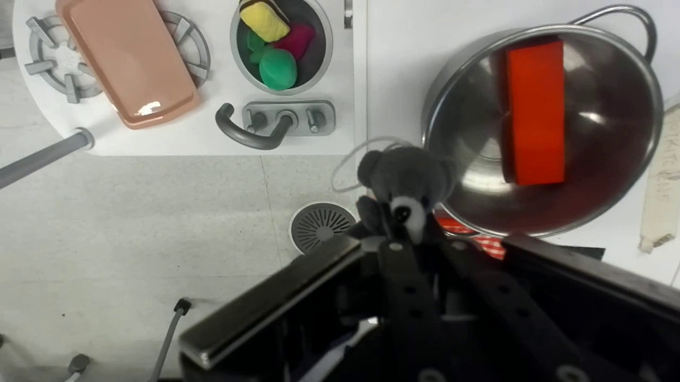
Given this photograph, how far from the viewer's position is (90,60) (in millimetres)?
623

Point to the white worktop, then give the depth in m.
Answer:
(180, 143), 0.711 m

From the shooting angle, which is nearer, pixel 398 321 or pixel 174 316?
pixel 398 321

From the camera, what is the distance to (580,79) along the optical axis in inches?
9.00

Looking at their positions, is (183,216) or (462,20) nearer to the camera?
(462,20)

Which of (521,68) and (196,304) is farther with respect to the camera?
(196,304)

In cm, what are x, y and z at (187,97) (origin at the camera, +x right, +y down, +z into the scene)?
(-25.4, -15.6, 65.3)

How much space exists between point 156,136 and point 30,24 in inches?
9.99

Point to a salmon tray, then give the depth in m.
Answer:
(130, 58), 0.628 m

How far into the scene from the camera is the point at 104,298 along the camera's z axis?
1.565 m

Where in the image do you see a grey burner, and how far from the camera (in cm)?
[198,71], 64.1 cm

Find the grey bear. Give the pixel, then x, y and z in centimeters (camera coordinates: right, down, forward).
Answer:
[409,177], at (2.8, -0.5, 15.3)

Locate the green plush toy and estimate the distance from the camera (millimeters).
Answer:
[277, 69], 620 millimeters

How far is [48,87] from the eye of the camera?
0.686 m

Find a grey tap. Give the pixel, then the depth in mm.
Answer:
[253, 140], 514 mm

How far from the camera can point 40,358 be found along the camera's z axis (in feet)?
5.784

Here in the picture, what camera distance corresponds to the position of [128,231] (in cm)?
140.5

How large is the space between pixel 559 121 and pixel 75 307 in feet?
6.254

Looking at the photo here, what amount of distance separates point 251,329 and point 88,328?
1949 millimetres

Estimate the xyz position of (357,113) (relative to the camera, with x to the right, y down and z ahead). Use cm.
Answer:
(1.3, -5.3, 26.7)

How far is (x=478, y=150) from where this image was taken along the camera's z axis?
0.812 ft

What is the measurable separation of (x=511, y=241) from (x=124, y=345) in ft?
6.372

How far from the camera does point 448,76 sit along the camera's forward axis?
0.755 feet
